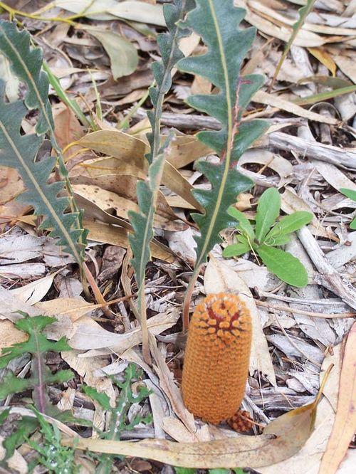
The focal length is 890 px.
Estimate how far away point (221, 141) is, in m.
0.639
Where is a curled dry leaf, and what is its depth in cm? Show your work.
Pixel: (224, 448)
Endpoints: (64, 444), (307, 438)
Apparent span = √((307 - 64)² + (444 - 438)²) = 243 px
True span ≈ 17.9 cm
Depth = focal length · true span / apparent span = 890 · 17.9 / 243 = 65.6 cm
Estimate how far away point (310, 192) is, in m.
0.867
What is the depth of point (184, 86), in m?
0.953
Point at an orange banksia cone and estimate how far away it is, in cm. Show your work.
Pixel: (217, 357)
Endpoints: (210, 421), (226, 293)
Apparent span = √((226 - 210)² + (421 - 293)²) = 129 px
True span ≈ 9.1 cm
Depth = focal length · true span / apparent span = 890 · 9.1 / 129 = 62.8 cm
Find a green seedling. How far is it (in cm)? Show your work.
Pixel: (270, 238)
Endpoints: (258, 201), (299, 287)
Apparent span = √((299 - 258)² + (287 - 201)²) = 95 px
True span ≈ 8.5 cm
Depth = focal length · true span / apparent span = 890 · 8.5 / 95 = 79.6 cm
